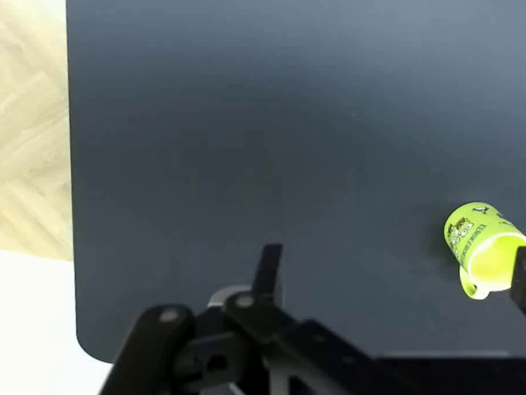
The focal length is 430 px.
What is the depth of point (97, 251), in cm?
59.4
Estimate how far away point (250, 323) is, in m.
0.106
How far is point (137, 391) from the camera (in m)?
0.083
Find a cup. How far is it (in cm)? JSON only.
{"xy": [485, 240], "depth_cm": 52.0}
